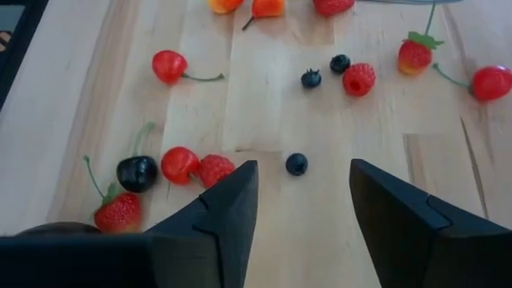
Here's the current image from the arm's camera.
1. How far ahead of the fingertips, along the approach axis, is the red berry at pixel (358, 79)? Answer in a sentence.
The axial distance from the jaws to the red berry at pixel (358, 79) is 10.9 centimetres.
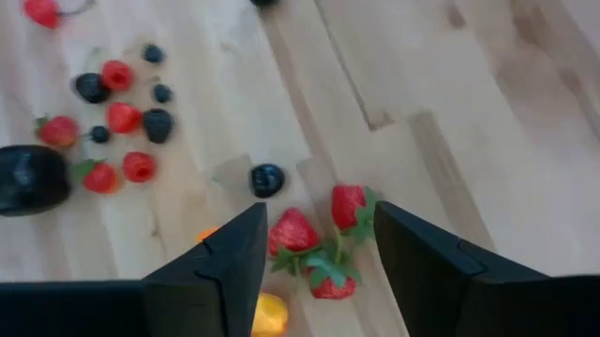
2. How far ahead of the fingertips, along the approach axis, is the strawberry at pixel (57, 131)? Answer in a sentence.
The axial distance from the jaws to the strawberry at pixel (57, 131) is 14.7 centimetres.
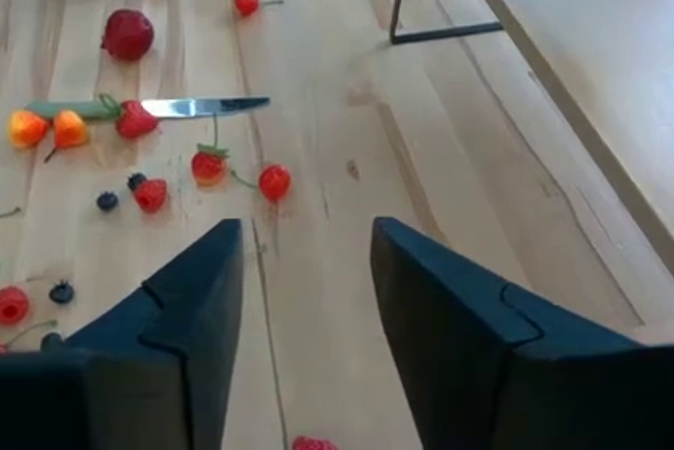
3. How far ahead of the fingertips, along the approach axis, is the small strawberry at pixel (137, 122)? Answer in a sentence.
The axial distance from the jaws to the small strawberry at pixel (137, 122) is 32.0 centimetres.
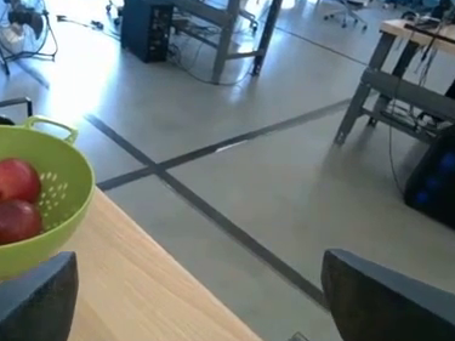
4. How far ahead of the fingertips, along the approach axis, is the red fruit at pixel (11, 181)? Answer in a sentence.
The axial distance from the jaws to the red fruit at pixel (11, 181) is 20.6 centimetres.
